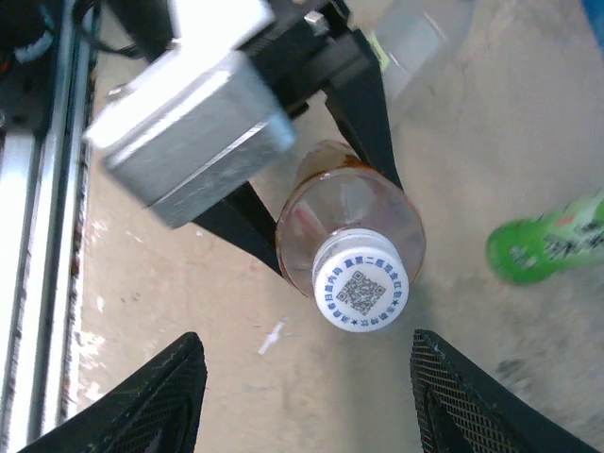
Q: The green bottle remains still. In the picture, must the small white scrap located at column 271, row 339 travel down or up to get to it?
A: up
Q: which direction should the gripper slide sideways so it gets closer to the white cap located at column 360, row 274?
A: right
Q: Keeping the green bottle where it is, which way must the white cap located at column 360, row 274 be moved to reach it, right or left?
A: right
Q: With respect to the camera, is the green bottle moved farther or closer when it's brought to the white cap located at column 360, row 274?
A: closer
